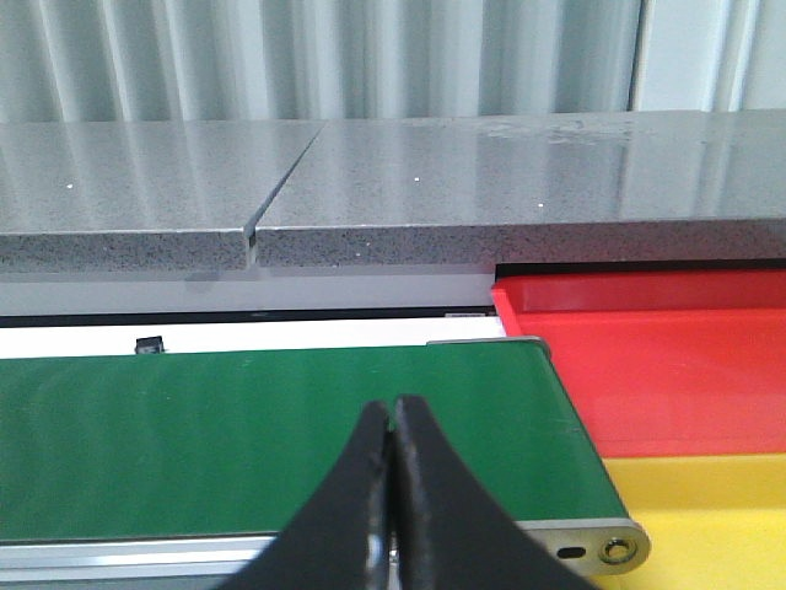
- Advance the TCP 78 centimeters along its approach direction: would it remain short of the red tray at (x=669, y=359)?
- no
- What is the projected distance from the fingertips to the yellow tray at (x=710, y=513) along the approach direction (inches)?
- Measured along the approach axis, the fingertips are short of the yellow tray at (x=710, y=513) by 6.9 inches.
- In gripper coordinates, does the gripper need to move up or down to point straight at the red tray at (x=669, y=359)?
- In the end effector's frame, the vertical direction toward the red tray at (x=669, y=359) is down.
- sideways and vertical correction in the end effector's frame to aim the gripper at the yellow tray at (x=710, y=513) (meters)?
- In the gripper frame, pointing the fingers straight at the yellow tray at (x=710, y=513) calls for a shift of 0.174 meters right and 0.169 meters down.
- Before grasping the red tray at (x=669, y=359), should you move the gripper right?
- yes
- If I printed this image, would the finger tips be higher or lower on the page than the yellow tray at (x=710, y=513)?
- In the image, the finger tips appear higher than the yellow tray at (x=710, y=513).
